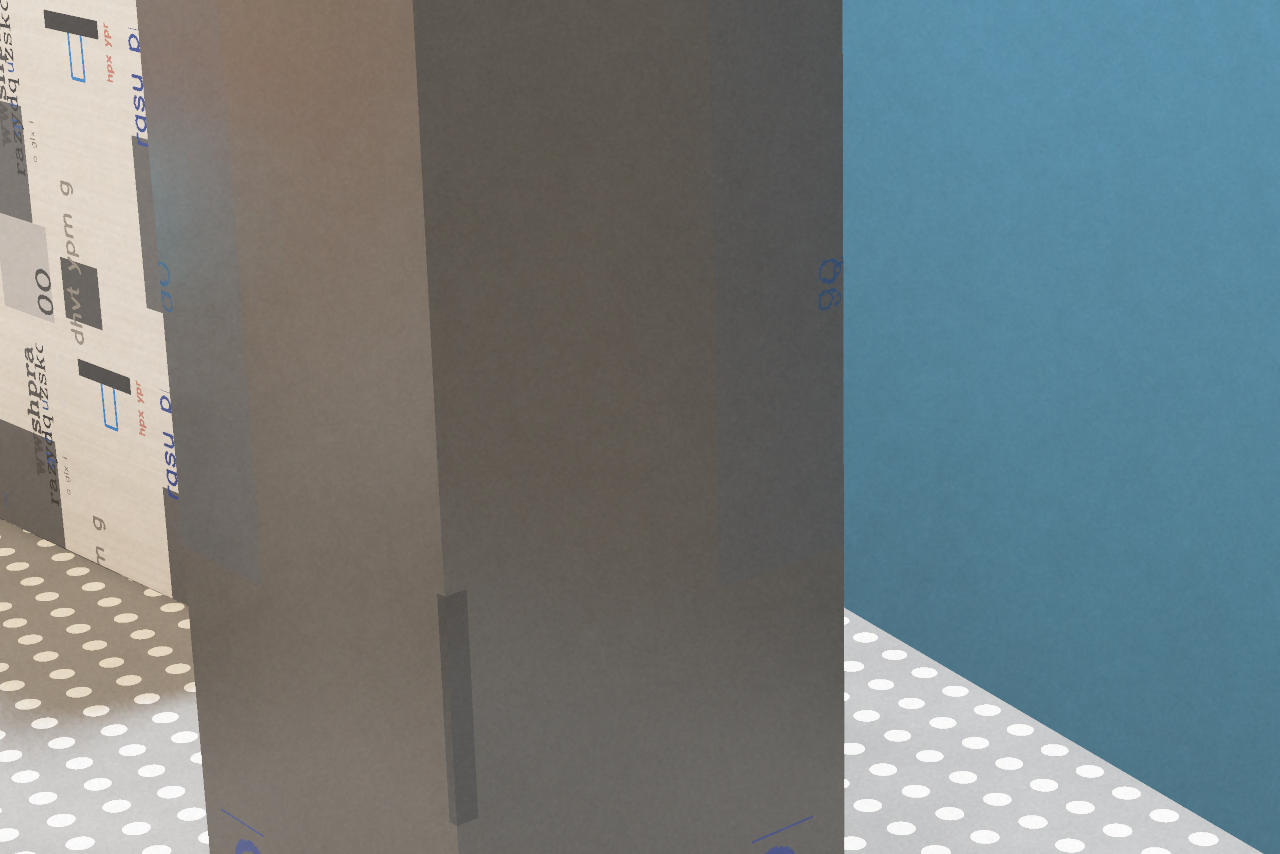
The distance from the camera to the spot at (9, 256) is 61.1 centimeters.
Of the spot at (170, 329) and the spot at (903, 212), the more distant from the viewpoint is the spot at (903, 212).
From where the picture was taken, the spot at (856, 157) is about 82.2 centimeters away.
The distance from the camera to the spot at (746, 324) comes out to 38.3 centimeters.
